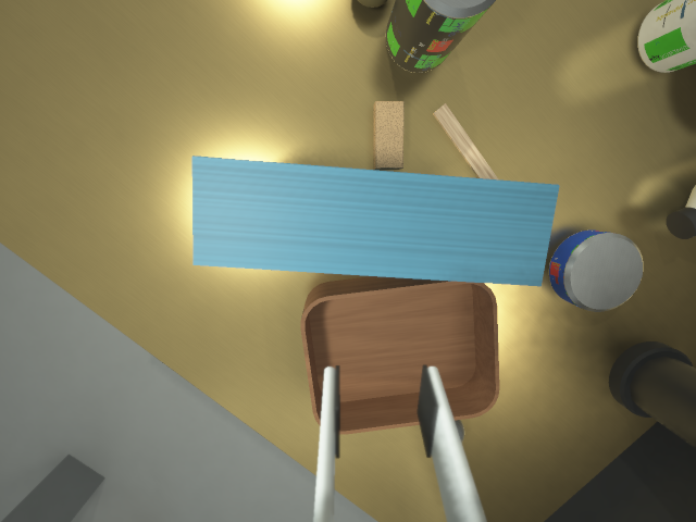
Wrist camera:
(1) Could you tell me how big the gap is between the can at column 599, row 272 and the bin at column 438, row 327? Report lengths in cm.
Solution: 8.3
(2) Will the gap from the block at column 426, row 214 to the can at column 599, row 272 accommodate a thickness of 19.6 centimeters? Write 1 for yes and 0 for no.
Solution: 0
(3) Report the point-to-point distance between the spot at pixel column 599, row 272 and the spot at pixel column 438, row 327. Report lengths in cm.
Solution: 17.4
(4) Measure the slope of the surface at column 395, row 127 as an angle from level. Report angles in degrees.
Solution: 0
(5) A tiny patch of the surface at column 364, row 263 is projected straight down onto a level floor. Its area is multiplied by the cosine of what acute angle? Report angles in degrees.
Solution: 0
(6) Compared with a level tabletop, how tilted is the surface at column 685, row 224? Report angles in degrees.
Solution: 89
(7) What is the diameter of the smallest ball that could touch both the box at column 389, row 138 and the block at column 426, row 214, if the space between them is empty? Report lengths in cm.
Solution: 1.1
